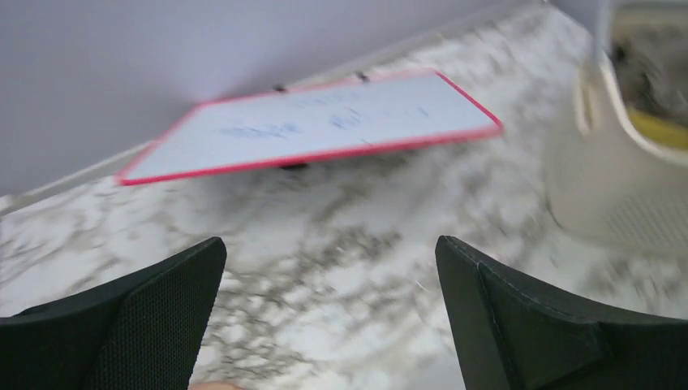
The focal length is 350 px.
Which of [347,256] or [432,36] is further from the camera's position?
[432,36]

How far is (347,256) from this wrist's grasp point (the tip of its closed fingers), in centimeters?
34.3

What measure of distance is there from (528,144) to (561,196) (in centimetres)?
12.8

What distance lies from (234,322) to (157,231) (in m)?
0.194

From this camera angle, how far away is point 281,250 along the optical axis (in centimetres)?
49.8

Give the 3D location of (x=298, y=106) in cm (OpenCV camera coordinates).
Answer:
(-7.3, -13.9, 52.3)

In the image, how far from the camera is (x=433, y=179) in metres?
0.540

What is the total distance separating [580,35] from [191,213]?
2.609 ft

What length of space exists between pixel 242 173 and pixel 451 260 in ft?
1.614

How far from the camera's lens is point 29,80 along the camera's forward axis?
0.464m

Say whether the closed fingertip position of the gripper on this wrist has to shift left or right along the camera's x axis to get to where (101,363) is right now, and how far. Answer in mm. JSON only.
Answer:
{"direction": "left", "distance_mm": 44}

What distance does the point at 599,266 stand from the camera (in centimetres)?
45.5

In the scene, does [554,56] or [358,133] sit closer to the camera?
[358,133]

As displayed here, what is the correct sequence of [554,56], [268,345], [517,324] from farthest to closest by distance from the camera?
[554,56]
[268,345]
[517,324]

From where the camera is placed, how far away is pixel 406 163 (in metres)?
0.558

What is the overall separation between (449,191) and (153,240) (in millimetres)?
446

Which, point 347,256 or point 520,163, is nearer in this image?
point 347,256

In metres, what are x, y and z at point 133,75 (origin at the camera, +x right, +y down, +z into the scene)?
(-0.318, -0.185, 0.518)

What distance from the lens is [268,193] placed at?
1.795 feet

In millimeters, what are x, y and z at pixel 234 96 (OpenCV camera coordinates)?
(-201, -185, 629)

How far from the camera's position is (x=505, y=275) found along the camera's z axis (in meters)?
0.097

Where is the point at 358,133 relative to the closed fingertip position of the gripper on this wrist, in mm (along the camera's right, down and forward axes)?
(19, -92, 243)

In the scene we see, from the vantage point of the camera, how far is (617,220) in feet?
1.361

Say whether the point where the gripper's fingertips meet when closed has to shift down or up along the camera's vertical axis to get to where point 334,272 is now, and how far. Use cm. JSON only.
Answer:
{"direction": "down", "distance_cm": 8.0}

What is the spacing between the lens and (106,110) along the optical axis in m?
0.542

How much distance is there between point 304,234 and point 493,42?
0.536 m

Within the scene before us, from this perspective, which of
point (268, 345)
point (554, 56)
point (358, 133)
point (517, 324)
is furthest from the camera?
point (554, 56)
